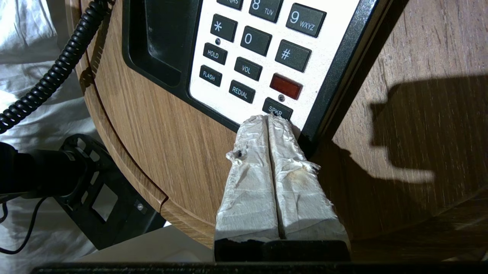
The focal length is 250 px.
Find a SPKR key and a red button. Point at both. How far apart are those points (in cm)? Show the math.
SPKR key: pixel (278, 108), depth: about 11.8 cm
Red button: pixel (286, 86), depth: about 11.3 cm
Offset in the image plane: about 1.0 cm
Depth offset = 11.8 - 11.3 = 0.5 cm
Straight-line distance = sqrt(offset in the image plane^2 + depth offset^2) = sqrt(1.0^2 + 0.5^2) = 1.1 cm
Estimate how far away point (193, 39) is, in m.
0.137
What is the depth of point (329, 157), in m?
0.143
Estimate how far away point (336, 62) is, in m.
0.097
